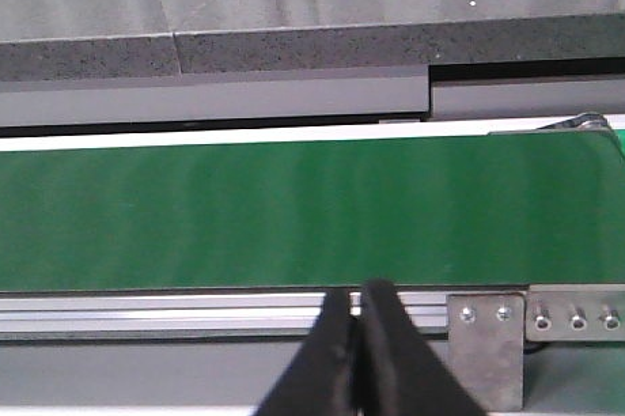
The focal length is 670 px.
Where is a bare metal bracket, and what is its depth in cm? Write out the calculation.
Pixel: (487, 352)
Edges: (449, 352), (523, 352)
Size in pixels = 523 - 449 = 74 px
True size ≈ 3.3 cm
Depth = focal length * true size / size in pixels = 670 * 3.3 / 74 = 29.9 cm
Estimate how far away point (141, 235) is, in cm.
35.1
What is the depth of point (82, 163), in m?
0.43
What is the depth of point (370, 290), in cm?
11.1
